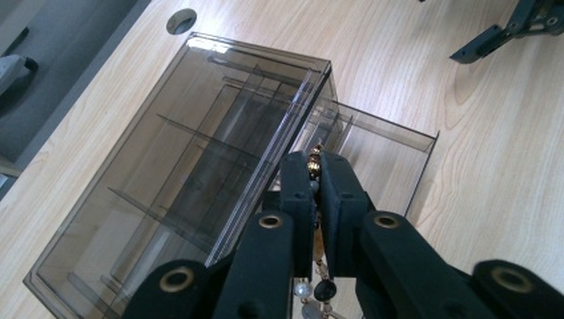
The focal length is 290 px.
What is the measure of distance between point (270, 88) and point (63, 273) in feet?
0.71

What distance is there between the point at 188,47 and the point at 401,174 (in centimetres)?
22.0

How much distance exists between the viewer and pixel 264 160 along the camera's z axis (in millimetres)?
183

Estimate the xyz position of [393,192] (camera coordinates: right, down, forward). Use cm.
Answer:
(9.9, 2.9, 25.9)

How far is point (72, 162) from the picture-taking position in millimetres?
371

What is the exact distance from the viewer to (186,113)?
26.2 centimetres

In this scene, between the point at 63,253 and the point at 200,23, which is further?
the point at 200,23

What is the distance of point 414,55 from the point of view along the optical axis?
303 millimetres

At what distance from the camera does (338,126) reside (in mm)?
274

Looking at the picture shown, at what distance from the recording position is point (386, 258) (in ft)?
0.19

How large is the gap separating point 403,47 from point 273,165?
22.5cm

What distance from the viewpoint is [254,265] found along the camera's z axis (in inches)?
2.29

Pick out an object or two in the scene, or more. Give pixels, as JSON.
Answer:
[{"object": "smoked transparent organiser box", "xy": [201, 152]}, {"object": "beaded string", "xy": [315, 165]}]

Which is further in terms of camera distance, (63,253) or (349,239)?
(63,253)

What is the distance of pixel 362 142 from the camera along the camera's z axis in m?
0.28

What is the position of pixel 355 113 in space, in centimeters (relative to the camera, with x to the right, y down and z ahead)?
(7.5, -4.7, 29.4)

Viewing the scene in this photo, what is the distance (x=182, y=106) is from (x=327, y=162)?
193 millimetres

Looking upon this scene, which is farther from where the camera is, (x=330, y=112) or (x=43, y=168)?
(x=43, y=168)
